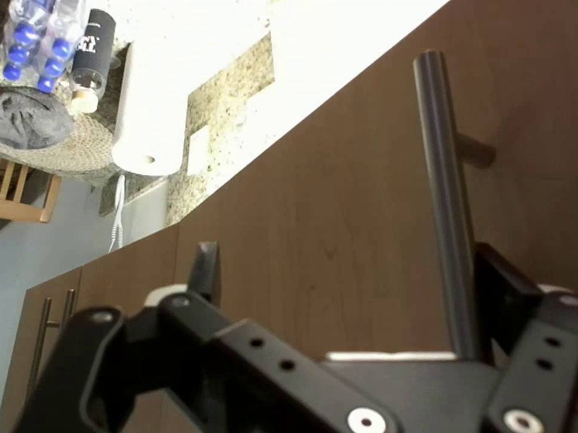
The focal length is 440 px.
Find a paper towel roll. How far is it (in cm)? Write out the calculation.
Location: (149, 140)
Edges: (145, 174), (158, 39)
Span in the image = sqrt((158 - 145)^2 + (174 - 39)^2) = 136 px
Actual span ≈ 32.1 cm
Distance from the camera = focal length * actual span / span in the image = 440 * 32.1 / 136 = 103.9 cm
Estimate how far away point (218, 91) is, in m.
1.12
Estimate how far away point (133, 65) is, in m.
1.03
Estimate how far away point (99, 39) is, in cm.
93.8
